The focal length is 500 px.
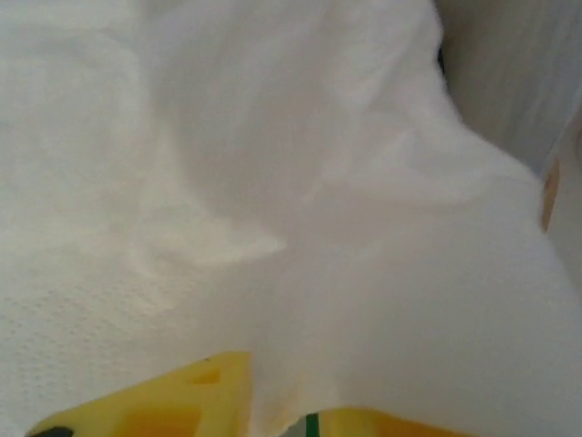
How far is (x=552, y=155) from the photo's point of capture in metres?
0.13

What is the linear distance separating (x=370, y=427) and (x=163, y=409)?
0.03 metres

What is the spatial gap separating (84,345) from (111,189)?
3.2 centimetres

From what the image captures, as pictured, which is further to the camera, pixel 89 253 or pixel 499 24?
pixel 499 24

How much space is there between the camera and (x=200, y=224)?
10.6 centimetres

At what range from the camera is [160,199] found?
0.10m

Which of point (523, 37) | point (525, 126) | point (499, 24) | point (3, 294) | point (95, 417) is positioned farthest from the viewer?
point (499, 24)

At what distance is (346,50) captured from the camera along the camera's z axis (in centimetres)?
11.5

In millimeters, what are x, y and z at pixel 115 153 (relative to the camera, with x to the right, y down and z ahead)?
(-36, -13, 101)

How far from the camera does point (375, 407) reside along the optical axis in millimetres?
72

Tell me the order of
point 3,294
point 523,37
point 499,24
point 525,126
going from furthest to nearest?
point 499,24 > point 523,37 > point 525,126 > point 3,294

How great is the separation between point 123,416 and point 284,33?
0.08 meters

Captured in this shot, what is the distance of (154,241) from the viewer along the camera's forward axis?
10.4cm

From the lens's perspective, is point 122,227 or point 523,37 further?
point 523,37

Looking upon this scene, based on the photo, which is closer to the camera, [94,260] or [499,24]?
[94,260]

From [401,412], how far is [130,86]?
76 millimetres

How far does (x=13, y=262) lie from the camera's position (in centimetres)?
10.0

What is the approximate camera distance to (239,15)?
0.345ft

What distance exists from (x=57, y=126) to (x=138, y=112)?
0.056 feet

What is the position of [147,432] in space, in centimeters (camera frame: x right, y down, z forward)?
(-2.1, 3.1, 7.3)

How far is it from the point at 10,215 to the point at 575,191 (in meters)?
0.41

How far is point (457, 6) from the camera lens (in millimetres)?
231

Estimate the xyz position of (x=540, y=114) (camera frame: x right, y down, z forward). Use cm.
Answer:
(7.2, -3.0, 14.3)
